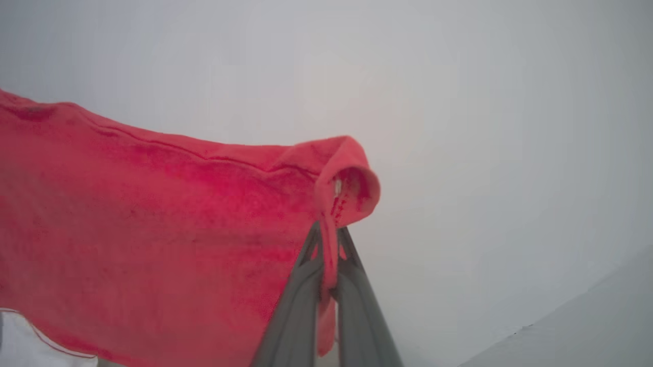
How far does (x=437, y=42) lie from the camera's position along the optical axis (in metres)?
0.363

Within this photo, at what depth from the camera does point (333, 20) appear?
0.368 meters

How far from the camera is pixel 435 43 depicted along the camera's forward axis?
0.363 m
